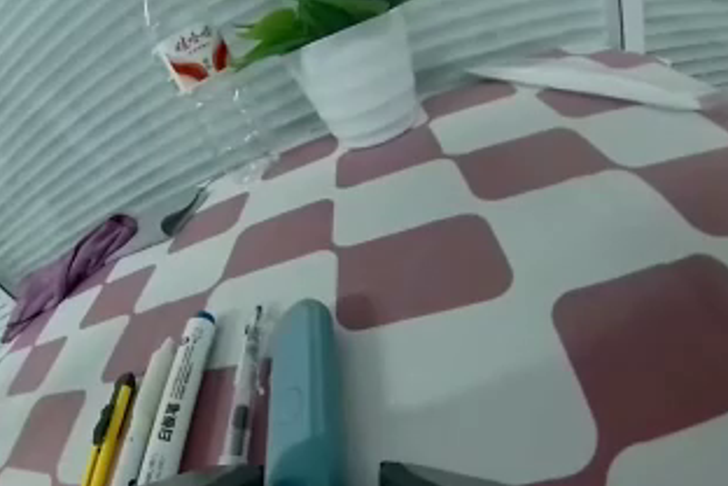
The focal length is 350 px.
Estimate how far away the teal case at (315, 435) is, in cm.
11.8
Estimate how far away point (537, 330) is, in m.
0.122
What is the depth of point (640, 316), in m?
0.105
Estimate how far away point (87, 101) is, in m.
0.374
